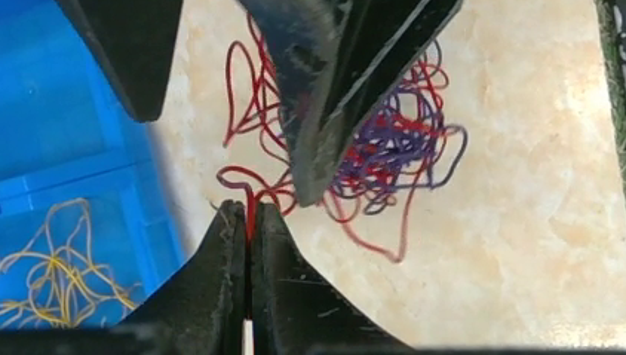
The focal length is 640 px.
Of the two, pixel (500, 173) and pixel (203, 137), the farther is pixel (203, 137).
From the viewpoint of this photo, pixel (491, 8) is 14.8 inches away.
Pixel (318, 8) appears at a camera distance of 4.6 inches.
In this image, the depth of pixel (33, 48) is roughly 19.2 inches.
